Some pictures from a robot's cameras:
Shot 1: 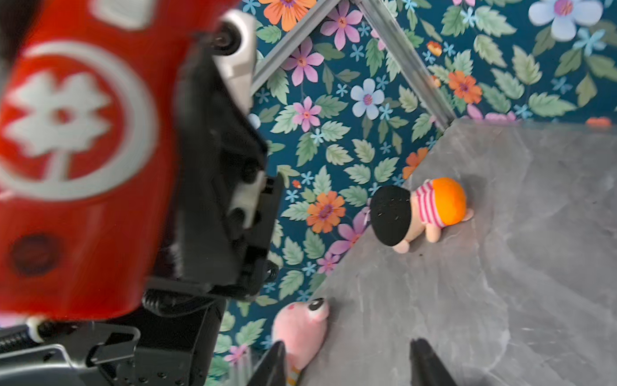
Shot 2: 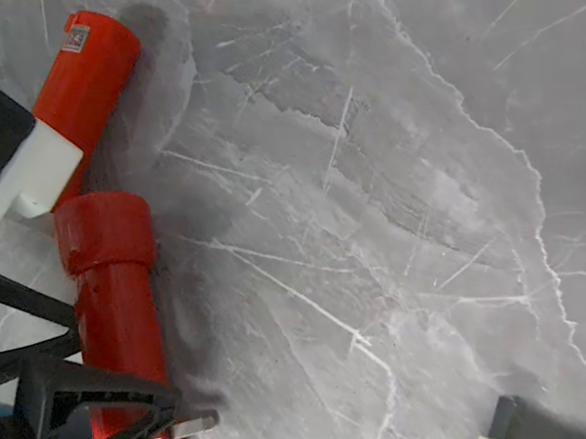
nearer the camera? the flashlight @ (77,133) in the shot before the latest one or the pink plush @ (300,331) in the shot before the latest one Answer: flashlight
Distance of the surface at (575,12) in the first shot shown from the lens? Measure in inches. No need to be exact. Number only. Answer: 13
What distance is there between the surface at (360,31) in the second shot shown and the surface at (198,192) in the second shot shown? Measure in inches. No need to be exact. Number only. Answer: 5
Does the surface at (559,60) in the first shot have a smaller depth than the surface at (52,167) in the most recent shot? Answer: no
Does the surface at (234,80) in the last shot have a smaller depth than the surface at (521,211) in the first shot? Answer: yes
